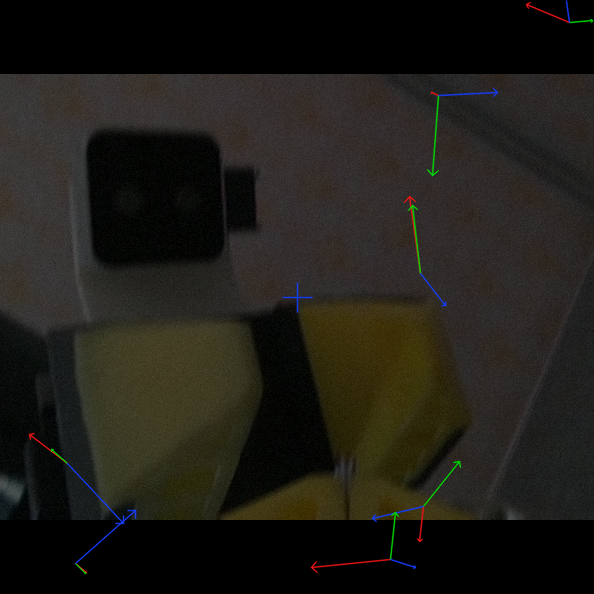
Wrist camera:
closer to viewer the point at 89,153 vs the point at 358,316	The point at 358,316
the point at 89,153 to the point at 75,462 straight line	9.5 centimetres
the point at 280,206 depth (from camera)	80.8 centimetres
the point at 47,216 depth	76.7 centimetres
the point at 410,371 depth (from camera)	14.1 centimetres
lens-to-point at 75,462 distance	13.7 centimetres
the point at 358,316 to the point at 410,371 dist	2.4 centimetres
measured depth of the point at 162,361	12.2 centimetres
